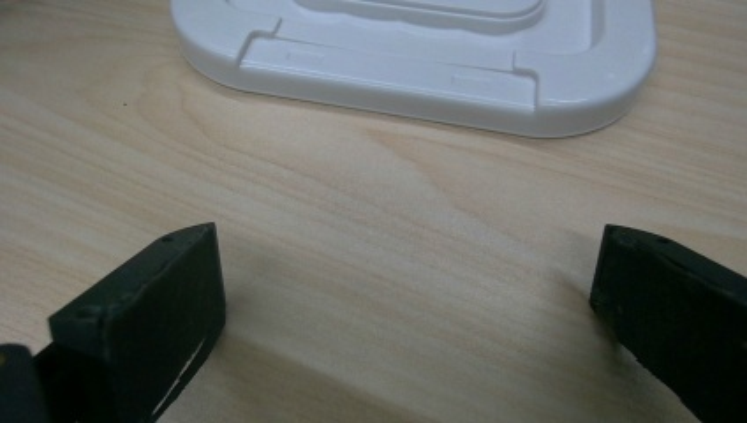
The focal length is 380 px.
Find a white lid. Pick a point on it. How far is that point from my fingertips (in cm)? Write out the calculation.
Where the fingertips would meet: at (403, 233), depth: about 11.2 cm
White lid: at (531, 67), depth: about 11.8 cm
Ahead = object depth - fingertip depth = 11.8 - 11.2 = 0.6 cm
Right of the fingertips: about 4.0 cm
Down from the fingertips: about -5.1 cm
Distance = sqrt(ahead^2 + right^2 + down^2) = sqrt(0.6^2 + 4.0^2 + (-5.1)^2) = 6.5 cm
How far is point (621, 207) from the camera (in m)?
0.109
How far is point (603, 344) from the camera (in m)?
0.092
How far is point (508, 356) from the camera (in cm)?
9.1
